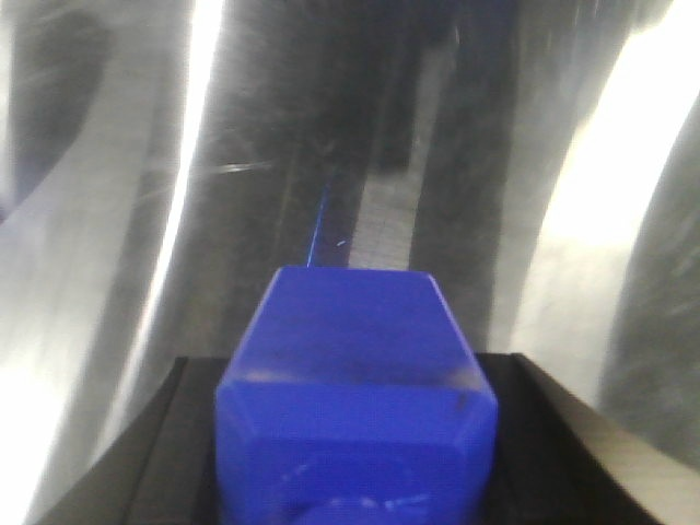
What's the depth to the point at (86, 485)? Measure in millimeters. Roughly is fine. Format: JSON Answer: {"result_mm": 73}
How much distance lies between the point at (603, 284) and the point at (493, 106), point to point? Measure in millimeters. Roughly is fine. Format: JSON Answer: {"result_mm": 89}
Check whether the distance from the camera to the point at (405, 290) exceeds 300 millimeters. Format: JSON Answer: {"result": false}
